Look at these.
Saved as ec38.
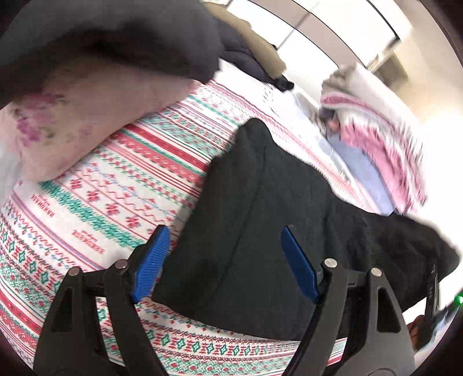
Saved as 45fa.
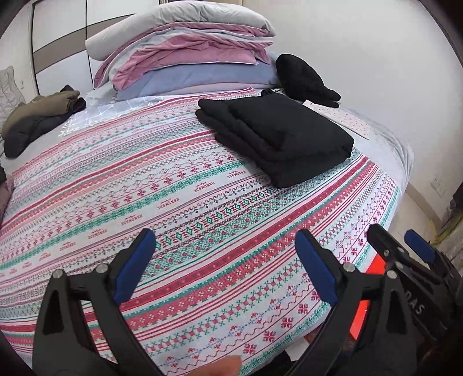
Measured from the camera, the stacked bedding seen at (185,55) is 556 mm away.
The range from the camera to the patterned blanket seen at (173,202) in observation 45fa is 269 mm.
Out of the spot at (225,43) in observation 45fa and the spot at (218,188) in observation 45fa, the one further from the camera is the spot at (225,43) in observation 45fa.
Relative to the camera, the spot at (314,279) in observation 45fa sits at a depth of 79 mm.
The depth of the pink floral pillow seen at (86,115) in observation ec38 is 114 mm.
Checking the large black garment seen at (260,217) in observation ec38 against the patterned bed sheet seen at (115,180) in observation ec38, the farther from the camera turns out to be the large black garment.
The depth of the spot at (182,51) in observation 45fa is 543 mm.
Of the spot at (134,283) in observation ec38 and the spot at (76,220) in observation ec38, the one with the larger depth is the spot at (76,220) in observation ec38.
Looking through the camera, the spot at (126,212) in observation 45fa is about 247 mm away.
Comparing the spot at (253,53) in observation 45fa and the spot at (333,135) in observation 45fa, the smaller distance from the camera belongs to the spot at (333,135) in observation 45fa.
